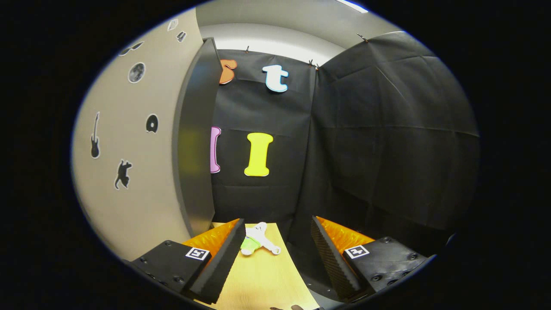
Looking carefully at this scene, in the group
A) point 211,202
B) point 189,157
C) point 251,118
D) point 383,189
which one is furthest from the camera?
point 251,118

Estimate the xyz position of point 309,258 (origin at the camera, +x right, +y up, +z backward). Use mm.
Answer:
(258, -869, -761)

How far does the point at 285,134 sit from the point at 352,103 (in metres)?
0.464

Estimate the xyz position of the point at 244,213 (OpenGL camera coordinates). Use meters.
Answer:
(-0.215, -0.434, -0.866)

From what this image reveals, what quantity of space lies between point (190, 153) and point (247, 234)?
0.436m

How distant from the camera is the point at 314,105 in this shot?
882 millimetres

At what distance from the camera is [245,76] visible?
0.729 m

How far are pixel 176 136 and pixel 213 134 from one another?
1.556 ft

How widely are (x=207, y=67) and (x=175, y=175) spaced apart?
411mm

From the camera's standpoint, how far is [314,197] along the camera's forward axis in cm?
86.9

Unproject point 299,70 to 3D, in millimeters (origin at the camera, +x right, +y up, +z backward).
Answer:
(185, 767, -851)

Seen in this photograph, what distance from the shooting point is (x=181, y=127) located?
28.1cm

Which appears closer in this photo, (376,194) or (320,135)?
(376,194)

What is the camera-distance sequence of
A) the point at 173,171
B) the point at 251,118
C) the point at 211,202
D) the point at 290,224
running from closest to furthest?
the point at 173,171, the point at 211,202, the point at 251,118, the point at 290,224

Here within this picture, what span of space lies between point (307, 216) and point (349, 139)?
0.658 metres

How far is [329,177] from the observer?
746 millimetres

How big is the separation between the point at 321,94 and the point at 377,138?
547 millimetres

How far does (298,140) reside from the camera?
35.57 inches

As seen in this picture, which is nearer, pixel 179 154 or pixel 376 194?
pixel 179 154

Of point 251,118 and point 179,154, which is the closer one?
point 179,154

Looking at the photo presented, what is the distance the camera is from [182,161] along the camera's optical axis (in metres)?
0.303

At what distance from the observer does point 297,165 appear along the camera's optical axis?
36.57 inches

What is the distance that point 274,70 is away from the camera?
30.88 inches
